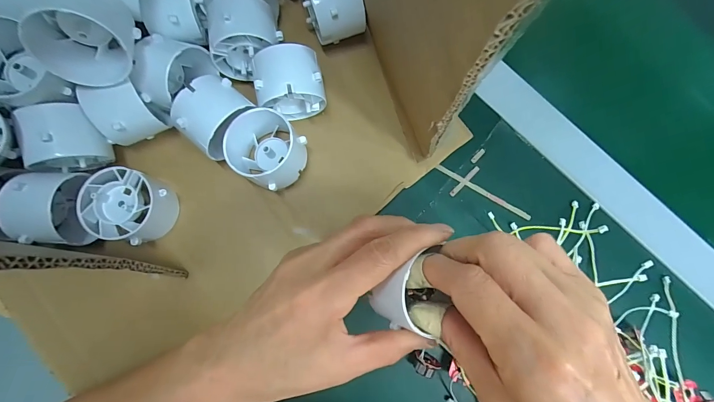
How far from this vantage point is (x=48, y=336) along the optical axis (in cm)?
24.1

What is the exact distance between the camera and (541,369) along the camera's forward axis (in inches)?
4.57

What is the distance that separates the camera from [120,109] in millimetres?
216

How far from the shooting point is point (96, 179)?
8.58 inches

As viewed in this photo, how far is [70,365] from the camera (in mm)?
241

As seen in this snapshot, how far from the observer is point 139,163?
0.256 m

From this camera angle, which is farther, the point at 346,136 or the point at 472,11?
the point at 472,11

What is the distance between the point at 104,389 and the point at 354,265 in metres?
0.174

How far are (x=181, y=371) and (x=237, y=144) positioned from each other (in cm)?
14.6

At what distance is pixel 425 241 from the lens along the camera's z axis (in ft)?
0.542

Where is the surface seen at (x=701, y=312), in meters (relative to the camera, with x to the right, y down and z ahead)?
(0.281, 0.091, 0.271)

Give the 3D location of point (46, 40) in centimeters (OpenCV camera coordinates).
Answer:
(-18.0, -9.3, 19.3)

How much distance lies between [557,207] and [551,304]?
0.178 metres

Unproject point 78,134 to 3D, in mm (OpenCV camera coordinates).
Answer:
(-183, -44, 219)

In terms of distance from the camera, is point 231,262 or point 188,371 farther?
point 231,262

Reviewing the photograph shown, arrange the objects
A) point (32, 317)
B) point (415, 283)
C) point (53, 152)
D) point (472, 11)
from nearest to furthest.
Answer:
1. point (415, 283)
2. point (53, 152)
3. point (32, 317)
4. point (472, 11)

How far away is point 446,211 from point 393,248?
0.130 m

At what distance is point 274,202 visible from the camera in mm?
261

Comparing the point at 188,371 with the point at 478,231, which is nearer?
the point at 188,371

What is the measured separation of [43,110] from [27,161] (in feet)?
0.114

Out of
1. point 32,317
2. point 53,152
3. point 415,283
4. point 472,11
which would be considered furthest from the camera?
point 472,11

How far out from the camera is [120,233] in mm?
222

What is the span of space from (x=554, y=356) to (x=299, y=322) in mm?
101
